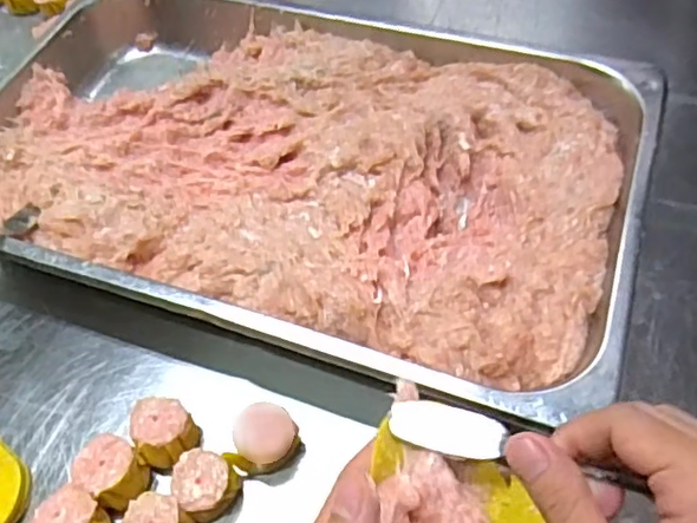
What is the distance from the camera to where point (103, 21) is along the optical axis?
0.659m

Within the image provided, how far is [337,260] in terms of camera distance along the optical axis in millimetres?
482

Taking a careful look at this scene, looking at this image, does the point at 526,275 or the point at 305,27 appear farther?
the point at 305,27

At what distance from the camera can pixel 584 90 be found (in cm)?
58.1

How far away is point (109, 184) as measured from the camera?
20.77 inches

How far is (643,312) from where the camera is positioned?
0.500m

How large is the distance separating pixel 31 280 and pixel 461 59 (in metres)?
0.403

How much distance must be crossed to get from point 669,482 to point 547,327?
194 mm

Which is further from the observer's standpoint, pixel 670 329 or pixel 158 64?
pixel 158 64

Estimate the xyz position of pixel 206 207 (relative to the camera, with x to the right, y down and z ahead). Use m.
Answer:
(-0.109, -0.042, 0.525)

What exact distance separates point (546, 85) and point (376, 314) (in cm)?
25.6

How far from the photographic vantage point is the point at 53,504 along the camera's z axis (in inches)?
16.08

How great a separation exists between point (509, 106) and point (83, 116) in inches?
14.26

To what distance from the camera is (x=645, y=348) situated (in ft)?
1.586

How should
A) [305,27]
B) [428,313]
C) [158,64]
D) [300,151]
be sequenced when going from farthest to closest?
[158,64]
[305,27]
[300,151]
[428,313]

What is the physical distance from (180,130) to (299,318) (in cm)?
23.3

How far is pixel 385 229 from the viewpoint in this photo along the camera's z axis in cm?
51.0

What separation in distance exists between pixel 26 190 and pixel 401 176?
0.294 m

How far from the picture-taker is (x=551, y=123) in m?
0.552

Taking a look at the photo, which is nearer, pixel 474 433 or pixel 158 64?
pixel 474 433

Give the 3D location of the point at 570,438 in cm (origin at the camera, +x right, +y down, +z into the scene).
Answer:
(9.1, 7.3, 29.1)

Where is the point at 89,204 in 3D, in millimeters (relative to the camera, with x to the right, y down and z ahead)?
(-193, -42, 511)

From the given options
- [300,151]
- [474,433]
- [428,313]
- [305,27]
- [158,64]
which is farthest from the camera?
[158,64]
